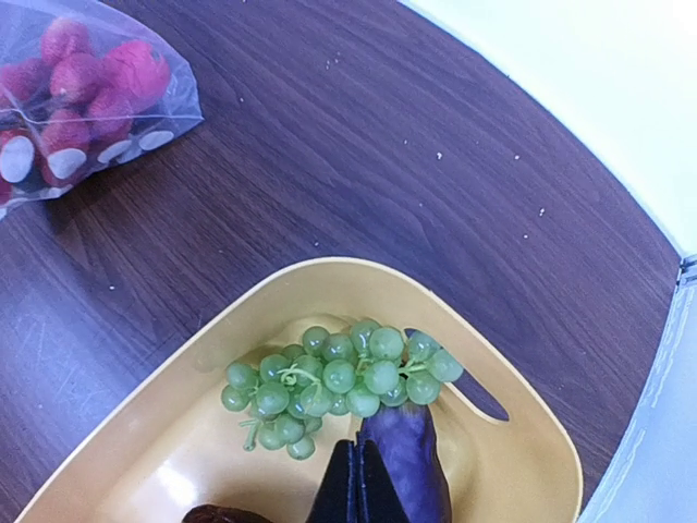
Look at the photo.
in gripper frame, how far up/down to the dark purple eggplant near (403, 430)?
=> The gripper's vertical error to the dark purple eggplant near (403, 430), expressed in its own frame, is 7.8 centimetres down.
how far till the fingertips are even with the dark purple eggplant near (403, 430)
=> 7.4 centimetres or so.
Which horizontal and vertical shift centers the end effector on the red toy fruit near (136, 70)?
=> It needs 16.6 centimetres to the left and 12.9 centimetres up.
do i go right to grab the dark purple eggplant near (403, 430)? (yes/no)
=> yes
